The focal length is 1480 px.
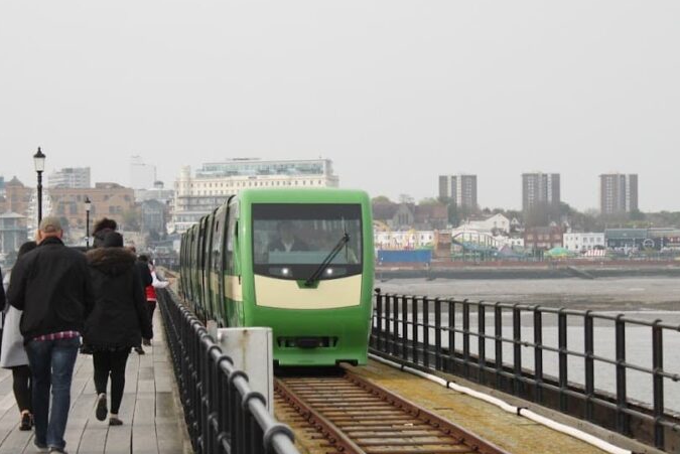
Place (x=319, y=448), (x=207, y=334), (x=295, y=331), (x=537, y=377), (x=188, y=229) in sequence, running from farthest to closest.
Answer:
1. (x=188, y=229)
2. (x=295, y=331)
3. (x=537, y=377)
4. (x=319, y=448)
5. (x=207, y=334)

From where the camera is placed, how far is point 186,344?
504 inches

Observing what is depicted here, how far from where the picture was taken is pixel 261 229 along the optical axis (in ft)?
74.7

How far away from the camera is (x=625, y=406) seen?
1401cm

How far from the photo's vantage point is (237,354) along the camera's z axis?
32.4 feet

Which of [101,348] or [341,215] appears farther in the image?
[341,215]

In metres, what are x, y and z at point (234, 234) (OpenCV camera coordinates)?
(-1.68, 0.11, 23.55)

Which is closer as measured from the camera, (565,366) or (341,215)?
(565,366)

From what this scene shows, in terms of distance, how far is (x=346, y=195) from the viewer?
23.3 metres

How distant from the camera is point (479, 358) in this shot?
20.6m

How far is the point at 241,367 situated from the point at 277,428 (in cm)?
582

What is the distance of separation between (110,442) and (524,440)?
424cm

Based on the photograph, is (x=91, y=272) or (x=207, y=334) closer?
(x=207, y=334)

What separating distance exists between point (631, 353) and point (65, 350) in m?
44.3

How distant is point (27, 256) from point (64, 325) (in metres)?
0.64

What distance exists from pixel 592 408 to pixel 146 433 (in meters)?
4.93

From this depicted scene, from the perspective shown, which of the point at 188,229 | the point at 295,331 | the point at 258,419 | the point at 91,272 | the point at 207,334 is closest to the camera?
the point at 258,419

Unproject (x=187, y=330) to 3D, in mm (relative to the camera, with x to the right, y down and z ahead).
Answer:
(-1263, 862, 12294)

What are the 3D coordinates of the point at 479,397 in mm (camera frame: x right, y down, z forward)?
(1749, 2143, 18548)

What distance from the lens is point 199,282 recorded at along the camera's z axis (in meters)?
34.5

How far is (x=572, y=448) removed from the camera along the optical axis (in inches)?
529

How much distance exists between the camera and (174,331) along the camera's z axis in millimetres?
18756

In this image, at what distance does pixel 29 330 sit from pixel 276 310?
38.3 feet
